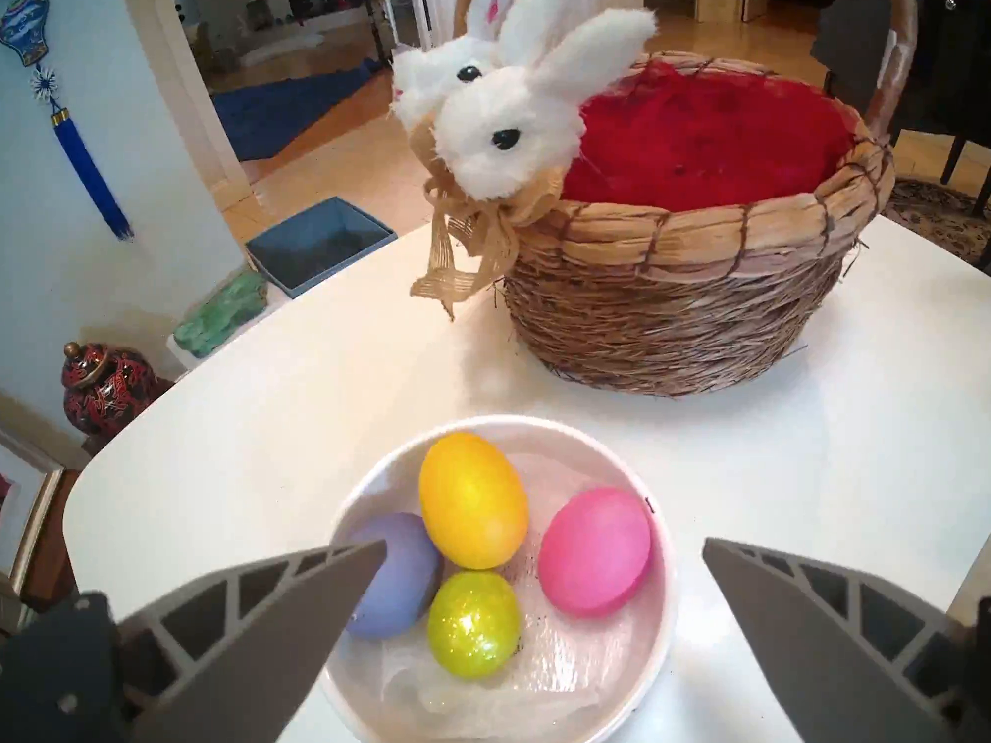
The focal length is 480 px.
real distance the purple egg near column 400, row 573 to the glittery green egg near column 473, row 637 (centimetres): 3.5
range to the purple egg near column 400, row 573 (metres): 0.169
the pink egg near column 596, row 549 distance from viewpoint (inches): 6.8
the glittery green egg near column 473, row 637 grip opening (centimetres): 3.4
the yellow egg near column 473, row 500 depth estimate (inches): 6.9
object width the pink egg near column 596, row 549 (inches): 1.6
